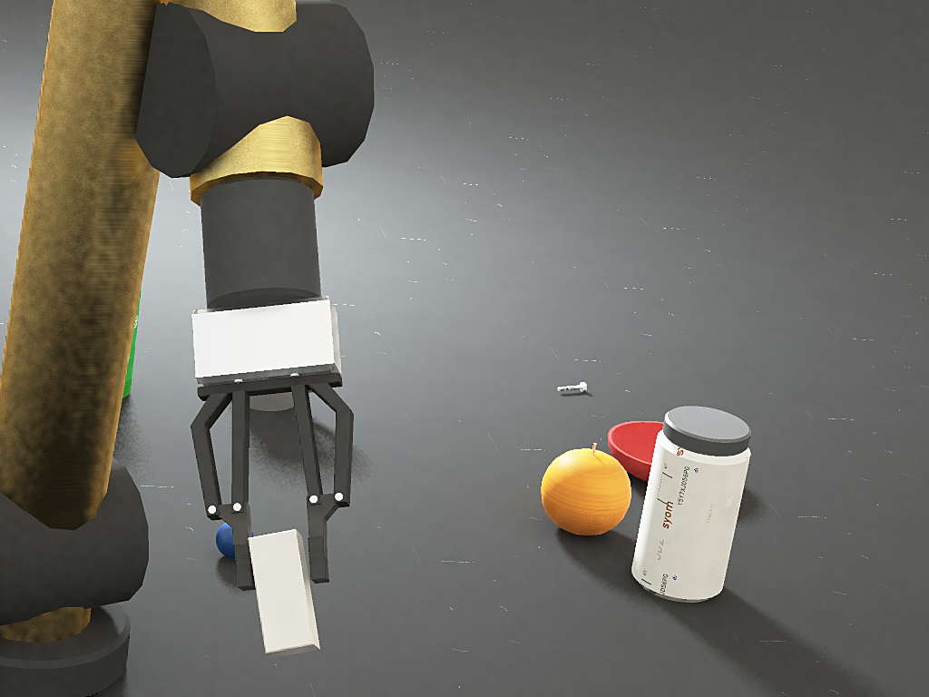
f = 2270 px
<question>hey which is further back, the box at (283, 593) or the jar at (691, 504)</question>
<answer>The jar is further.</answer>
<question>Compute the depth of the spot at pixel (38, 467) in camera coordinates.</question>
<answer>Close to 4.9 feet.</answer>
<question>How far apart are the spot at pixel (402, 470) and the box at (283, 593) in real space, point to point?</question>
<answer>That's roughly 2.3 feet.</answer>
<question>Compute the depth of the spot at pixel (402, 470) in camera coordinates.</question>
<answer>About 6.6 feet.</answer>
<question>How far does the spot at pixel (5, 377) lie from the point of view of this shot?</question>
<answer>It's about 4.9 feet away.</answer>
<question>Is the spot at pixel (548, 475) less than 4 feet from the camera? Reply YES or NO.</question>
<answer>NO</answer>
